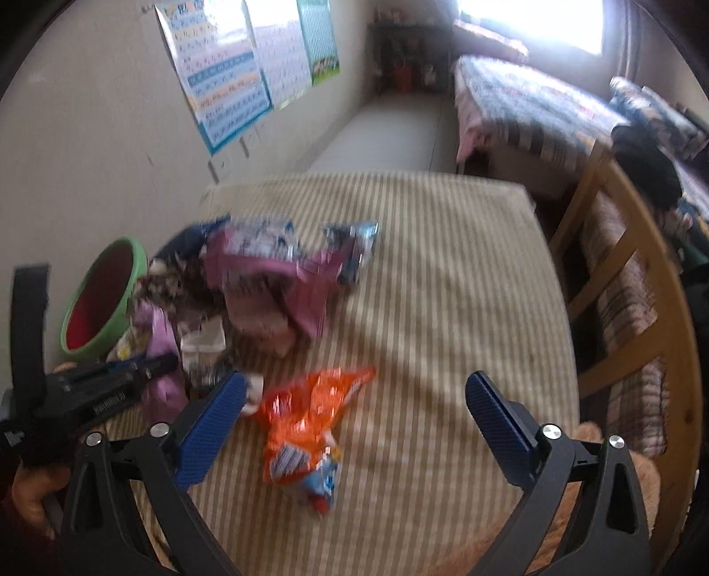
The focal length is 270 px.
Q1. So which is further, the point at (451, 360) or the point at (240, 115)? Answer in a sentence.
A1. When the point at (451, 360) and the point at (240, 115) are compared by camera distance, the farther is the point at (240, 115).

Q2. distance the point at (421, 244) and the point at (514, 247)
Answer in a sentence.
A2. The 3D distance between the point at (421, 244) and the point at (514, 247) comes to 4.5 in.

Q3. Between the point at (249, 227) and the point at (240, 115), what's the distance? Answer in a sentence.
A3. The straight-line distance between the point at (249, 227) and the point at (240, 115) is 30.2 in.

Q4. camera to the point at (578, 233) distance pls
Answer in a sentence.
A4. The point at (578, 233) lies at roughly 17.7 in from the camera.

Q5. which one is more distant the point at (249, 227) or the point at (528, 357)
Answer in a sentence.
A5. Of the point at (249, 227) and the point at (528, 357), the more distant from the viewpoint is the point at (249, 227).

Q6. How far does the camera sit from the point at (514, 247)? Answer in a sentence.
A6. The point at (514, 247) is at a depth of 11.1 in.

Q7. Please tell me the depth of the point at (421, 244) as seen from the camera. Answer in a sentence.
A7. The depth of the point at (421, 244) is 11.7 in.

